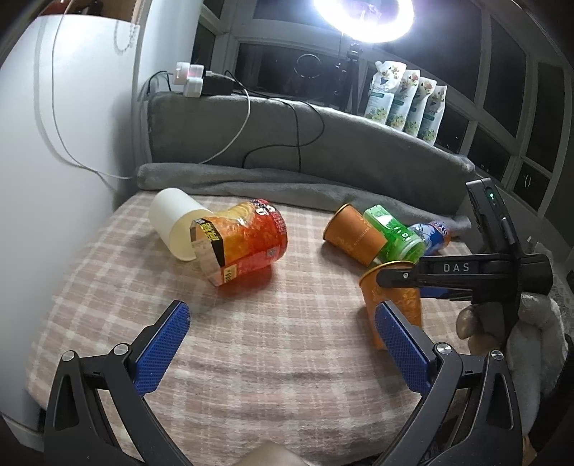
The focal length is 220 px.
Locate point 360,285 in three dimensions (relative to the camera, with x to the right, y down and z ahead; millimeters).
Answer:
(87, 53, 235)

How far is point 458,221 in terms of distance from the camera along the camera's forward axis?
45.0 cm

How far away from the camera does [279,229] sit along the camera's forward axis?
247 mm

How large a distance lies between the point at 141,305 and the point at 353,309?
24.8 cm

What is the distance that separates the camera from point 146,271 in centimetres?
23.8

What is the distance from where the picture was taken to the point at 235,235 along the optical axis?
0.716 ft

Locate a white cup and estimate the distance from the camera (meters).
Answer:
(172, 222), 0.230 meters

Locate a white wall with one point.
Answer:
(54, 143)

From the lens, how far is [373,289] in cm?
21.3

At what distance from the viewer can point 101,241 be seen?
260 mm

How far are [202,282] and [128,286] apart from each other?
9.5cm

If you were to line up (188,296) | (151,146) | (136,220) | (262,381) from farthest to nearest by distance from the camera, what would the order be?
(151,146) > (136,220) > (188,296) > (262,381)

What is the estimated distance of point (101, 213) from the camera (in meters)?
0.337

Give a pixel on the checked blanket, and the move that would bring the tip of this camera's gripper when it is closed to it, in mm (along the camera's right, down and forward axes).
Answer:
(251, 341), offset (-31, 66, 69)

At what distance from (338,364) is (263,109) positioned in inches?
16.60

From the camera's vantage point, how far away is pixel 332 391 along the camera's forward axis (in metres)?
0.165

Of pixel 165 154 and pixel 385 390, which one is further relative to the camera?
pixel 165 154

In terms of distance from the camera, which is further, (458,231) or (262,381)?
(458,231)

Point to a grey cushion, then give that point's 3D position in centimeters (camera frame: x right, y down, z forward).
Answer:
[323,136], at (7.9, -20.0, 39.7)

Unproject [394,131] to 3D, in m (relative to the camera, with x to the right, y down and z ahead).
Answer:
(0.238, -0.229, 0.389)

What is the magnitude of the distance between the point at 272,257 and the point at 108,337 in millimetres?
208
